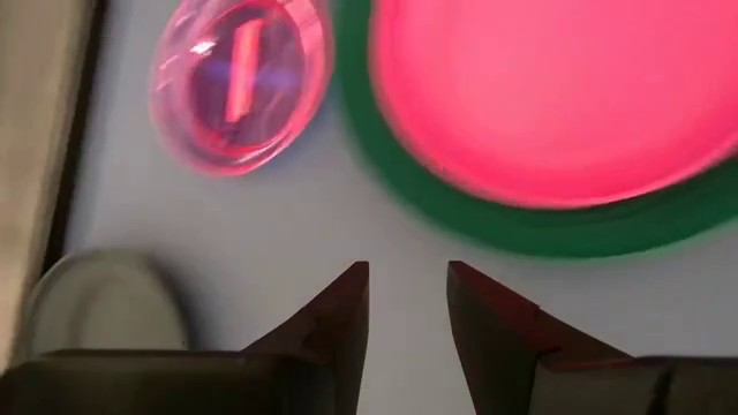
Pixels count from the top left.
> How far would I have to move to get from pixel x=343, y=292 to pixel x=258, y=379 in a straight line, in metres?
My estimate is 0.047 metres.
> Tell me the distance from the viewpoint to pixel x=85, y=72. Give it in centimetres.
About 36.9 centimetres from the camera.
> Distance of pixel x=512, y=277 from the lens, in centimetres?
It's about 23.1 centimetres away.
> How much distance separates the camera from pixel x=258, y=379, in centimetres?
The depth is 3.5 centimetres.
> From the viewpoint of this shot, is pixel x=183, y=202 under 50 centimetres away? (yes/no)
yes
